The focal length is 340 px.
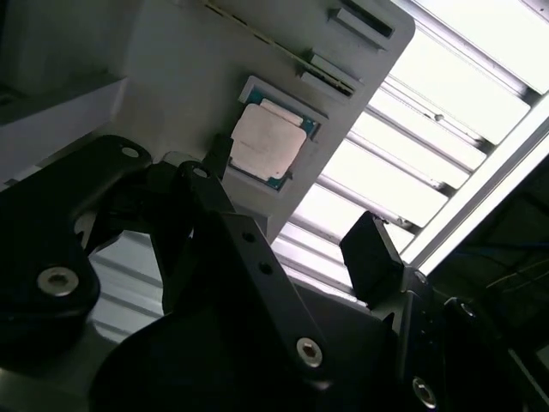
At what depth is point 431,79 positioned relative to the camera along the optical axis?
22.0 centimetres

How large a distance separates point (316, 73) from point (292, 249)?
0.146 m

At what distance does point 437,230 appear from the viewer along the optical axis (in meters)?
0.274

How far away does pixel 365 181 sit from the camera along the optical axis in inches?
10.02

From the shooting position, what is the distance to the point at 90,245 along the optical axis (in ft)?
0.285

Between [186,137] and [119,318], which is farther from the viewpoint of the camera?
[119,318]

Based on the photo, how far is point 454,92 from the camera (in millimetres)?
224

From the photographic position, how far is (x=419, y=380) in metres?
0.069

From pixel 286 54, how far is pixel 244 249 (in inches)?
6.47

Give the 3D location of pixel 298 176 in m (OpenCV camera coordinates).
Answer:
(0.018, -0.020, 0.245)

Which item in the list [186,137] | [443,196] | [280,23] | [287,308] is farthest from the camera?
[443,196]

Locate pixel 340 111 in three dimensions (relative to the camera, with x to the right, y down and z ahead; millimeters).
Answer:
(44, -61, 223)

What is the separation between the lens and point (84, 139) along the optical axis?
0.776 feet

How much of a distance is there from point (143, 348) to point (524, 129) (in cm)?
27.4

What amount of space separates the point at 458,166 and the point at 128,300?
30.5cm

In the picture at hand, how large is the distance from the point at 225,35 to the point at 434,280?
136.7 centimetres

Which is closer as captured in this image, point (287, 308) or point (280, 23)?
point (287, 308)

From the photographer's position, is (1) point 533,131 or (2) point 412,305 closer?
(2) point 412,305

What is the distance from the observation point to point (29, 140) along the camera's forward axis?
0.140 meters

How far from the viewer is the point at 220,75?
0.213 m

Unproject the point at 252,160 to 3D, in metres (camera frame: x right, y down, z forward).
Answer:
(-0.014, -0.029, 0.225)

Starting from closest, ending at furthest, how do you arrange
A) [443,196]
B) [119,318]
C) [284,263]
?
[443,196]
[284,263]
[119,318]

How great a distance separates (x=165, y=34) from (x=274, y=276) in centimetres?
18.6
